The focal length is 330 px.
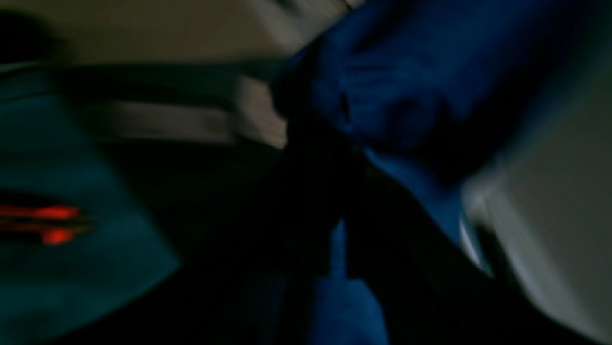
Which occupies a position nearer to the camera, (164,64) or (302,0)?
(164,64)

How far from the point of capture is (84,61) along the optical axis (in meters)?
0.398

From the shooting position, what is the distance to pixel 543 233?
1.701 feet

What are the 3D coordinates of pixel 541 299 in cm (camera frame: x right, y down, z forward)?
(34.8, 18.8, 46.0)

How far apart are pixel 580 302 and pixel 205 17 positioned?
73.5 cm

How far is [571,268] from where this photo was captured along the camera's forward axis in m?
0.504

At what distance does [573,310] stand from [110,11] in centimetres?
78.7

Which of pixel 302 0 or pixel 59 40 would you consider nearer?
pixel 59 40

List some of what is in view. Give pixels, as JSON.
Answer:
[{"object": "t-shirt", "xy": [386, 84]}]

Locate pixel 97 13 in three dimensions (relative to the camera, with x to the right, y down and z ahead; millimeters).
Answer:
(-261, -201, 441)

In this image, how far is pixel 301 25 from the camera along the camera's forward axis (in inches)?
22.55

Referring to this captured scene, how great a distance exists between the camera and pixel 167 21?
475mm

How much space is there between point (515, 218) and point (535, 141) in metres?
0.129

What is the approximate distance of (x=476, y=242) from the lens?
1.529ft

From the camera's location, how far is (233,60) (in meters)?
0.478

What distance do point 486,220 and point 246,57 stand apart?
438mm

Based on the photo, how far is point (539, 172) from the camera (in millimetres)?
508
